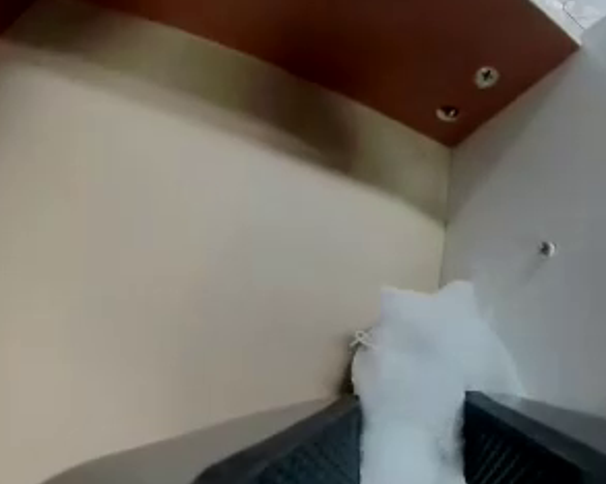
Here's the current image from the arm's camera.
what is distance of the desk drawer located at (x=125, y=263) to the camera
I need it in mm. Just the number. 128
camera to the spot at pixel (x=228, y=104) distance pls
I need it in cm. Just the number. 15.2
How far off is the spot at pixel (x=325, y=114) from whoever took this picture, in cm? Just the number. 15.8
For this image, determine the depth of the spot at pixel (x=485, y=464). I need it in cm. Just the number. 6.9
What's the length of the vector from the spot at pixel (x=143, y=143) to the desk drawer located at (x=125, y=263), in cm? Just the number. 5.3
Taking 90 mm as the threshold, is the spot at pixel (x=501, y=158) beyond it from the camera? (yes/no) Yes
